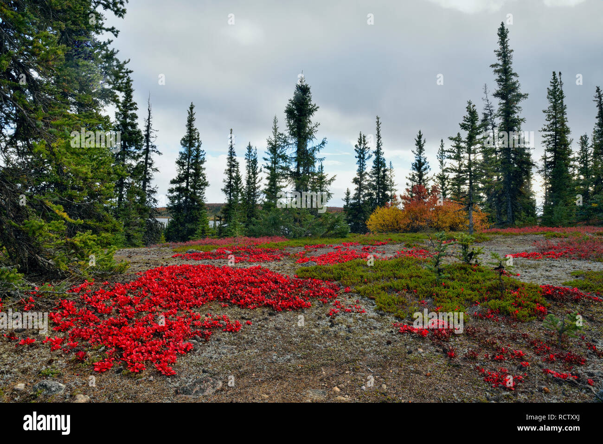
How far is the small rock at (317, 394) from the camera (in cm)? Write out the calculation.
Endpoints: (305, 393), (327, 394)
Real size ≈ 36.7 cm
Size in pixels = sqrt((327 - 305)^2 + (394 - 393)^2) = 22 px
Focal length ≈ 270 px
Depth = focal length * real size / size in pixels = 270 * 36.7 / 22 = 450.4 cm
